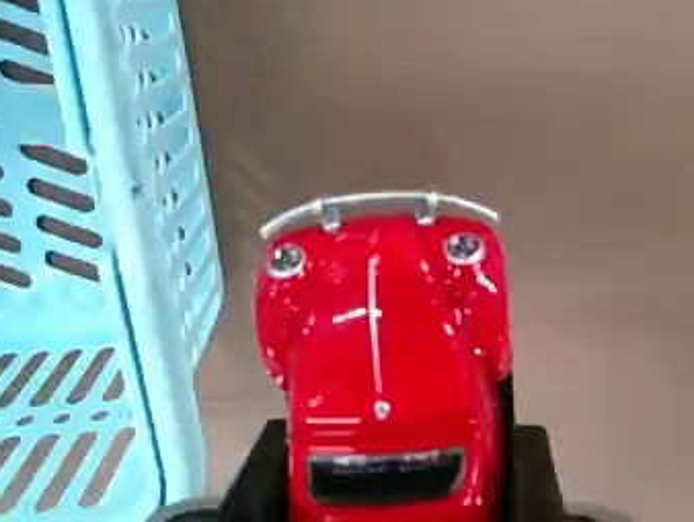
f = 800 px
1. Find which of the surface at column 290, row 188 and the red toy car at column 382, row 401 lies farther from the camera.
the surface at column 290, row 188
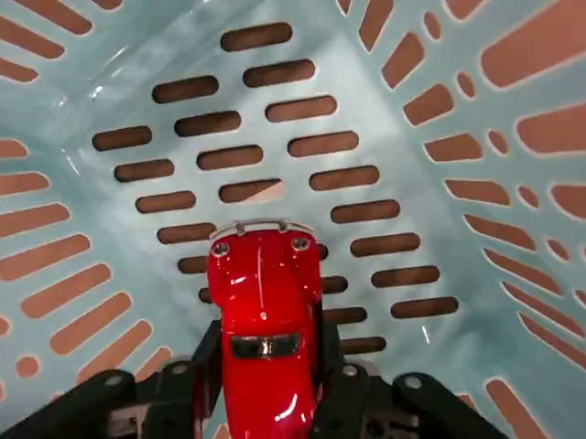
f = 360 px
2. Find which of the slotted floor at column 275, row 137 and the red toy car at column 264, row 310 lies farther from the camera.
the slotted floor
